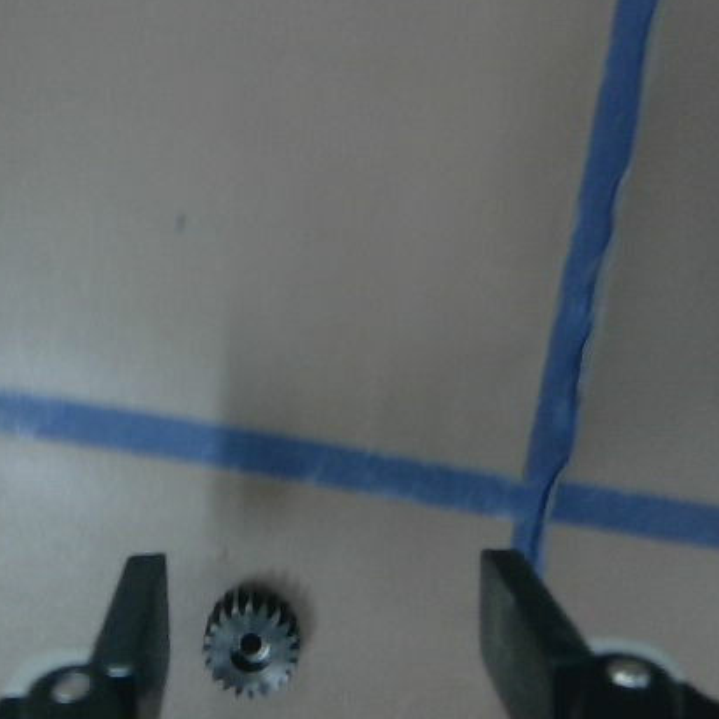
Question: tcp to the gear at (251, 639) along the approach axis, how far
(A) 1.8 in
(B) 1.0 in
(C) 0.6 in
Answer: (B) 1.0 in

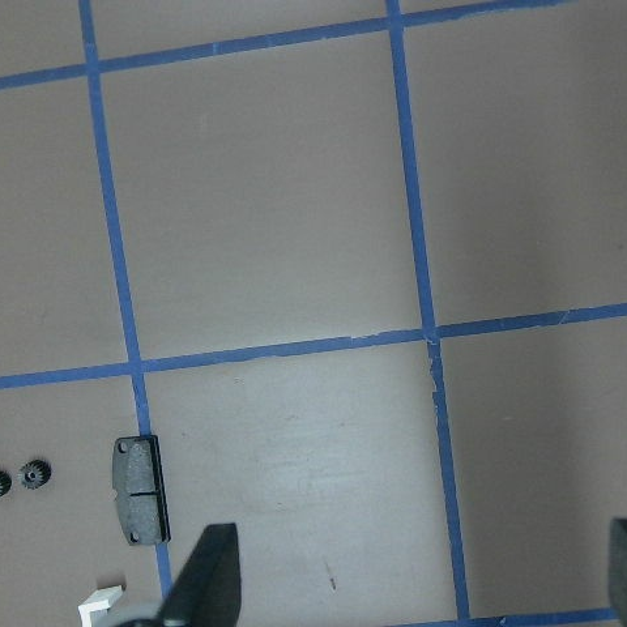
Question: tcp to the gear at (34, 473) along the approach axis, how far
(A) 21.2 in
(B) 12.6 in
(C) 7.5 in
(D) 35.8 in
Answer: (B) 12.6 in

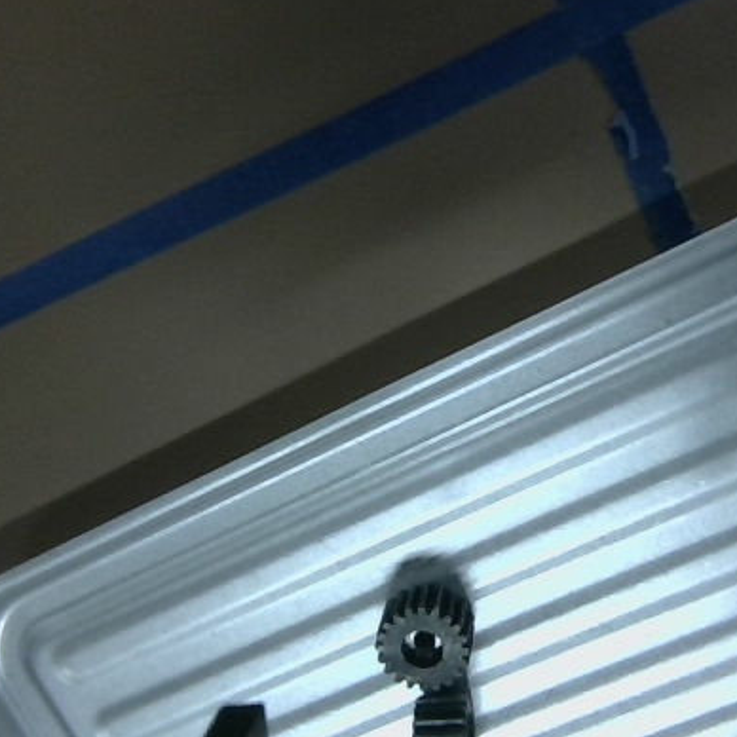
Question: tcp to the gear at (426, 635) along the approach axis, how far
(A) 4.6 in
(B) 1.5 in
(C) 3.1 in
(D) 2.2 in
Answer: (B) 1.5 in

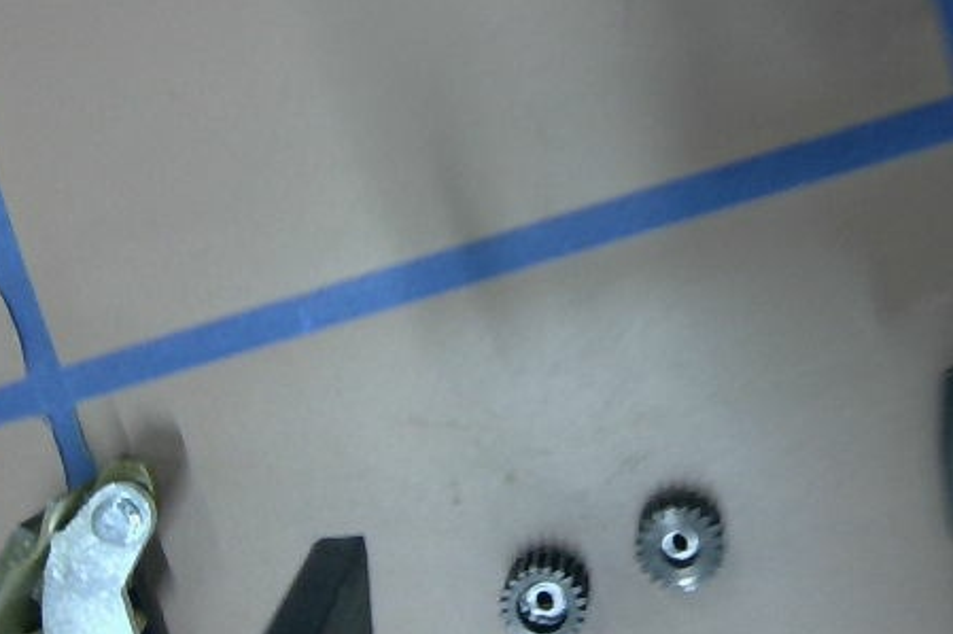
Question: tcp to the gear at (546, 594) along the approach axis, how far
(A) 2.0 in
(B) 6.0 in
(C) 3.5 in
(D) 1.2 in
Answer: (C) 3.5 in

